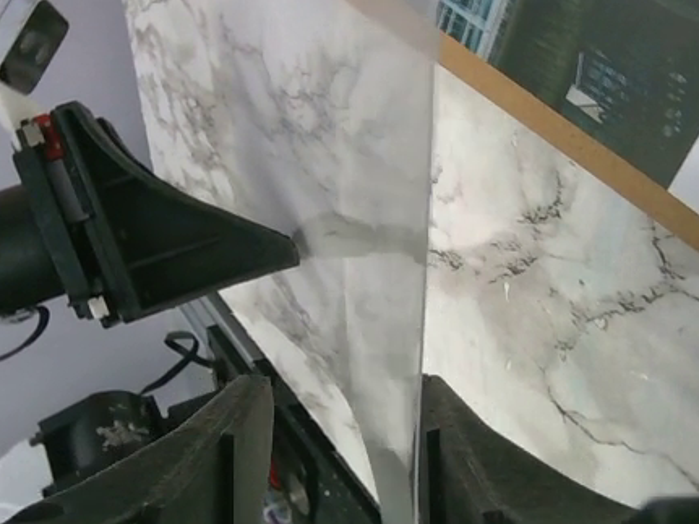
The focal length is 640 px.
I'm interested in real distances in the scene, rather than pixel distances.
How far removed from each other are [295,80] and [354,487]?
0.234 meters

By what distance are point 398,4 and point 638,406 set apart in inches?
5.42

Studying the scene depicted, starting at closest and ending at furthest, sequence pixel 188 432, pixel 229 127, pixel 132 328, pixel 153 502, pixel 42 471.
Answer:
1. pixel 153 502
2. pixel 188 432
3. pixel 229 127
4. pixel 42 471
5. pixel 132 328

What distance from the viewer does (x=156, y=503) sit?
7.4 centimetres

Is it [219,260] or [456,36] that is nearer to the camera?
[456,36]

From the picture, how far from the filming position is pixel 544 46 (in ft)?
0.505

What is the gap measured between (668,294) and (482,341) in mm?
78

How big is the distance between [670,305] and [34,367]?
0.720 metres

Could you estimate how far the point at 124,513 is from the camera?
2.72 inches

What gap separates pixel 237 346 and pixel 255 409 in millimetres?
407

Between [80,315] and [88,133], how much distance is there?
80mm

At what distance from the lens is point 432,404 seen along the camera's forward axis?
11.6cm

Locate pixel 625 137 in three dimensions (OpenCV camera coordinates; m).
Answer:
(0.061, -0.027, 0.140)

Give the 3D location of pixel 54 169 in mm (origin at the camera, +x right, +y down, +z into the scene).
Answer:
(-128, -40, 282)

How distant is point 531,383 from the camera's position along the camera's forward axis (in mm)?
195

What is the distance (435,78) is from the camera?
0.198 meters

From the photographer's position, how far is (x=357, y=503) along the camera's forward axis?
1.208ft

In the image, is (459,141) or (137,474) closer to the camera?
(137,474)

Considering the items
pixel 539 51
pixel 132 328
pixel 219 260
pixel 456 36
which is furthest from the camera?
pixel 132 328

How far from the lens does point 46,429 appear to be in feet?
1.431

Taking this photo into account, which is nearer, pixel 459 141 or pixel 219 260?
pixel 459 141

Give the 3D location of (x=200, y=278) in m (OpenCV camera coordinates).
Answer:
(-0.071, 0.008, 0.306)

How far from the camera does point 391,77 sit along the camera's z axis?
0.722 ft
